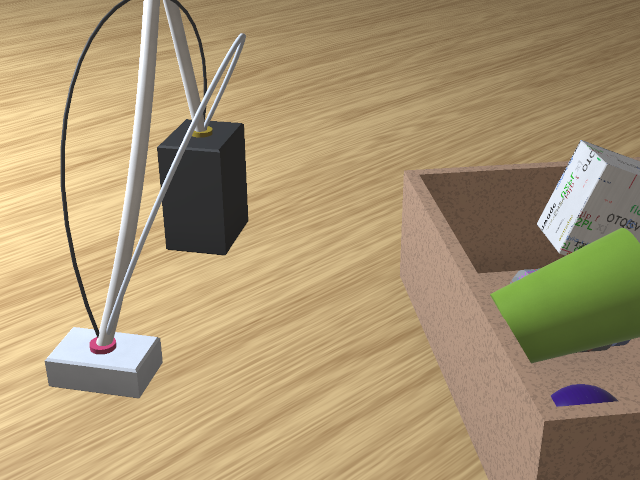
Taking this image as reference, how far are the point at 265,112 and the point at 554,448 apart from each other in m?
0.955

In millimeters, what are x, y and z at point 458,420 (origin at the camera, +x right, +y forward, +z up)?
(113, 745, -148)

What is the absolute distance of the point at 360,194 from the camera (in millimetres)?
1149

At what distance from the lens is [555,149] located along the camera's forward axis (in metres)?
1.283

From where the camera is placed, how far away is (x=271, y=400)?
770mm

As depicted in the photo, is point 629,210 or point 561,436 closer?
point 561,436

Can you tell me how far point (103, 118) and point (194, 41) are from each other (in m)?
0.466

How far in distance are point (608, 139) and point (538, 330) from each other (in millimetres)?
744

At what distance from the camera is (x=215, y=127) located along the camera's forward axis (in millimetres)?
1008

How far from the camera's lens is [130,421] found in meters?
0.746

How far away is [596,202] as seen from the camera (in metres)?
0.766

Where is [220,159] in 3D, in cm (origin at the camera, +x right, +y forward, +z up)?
(-10.4, 95.0, 8.4)

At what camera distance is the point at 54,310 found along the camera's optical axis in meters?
0.902

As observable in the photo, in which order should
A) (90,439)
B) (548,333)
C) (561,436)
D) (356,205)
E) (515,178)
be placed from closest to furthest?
(561,436)
(548,333)
(90,439)
(515,178)
(356,205)

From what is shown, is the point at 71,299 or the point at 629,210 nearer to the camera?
the point at 629,210

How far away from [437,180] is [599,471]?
1.277ft

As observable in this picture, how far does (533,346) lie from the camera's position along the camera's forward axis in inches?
25.89
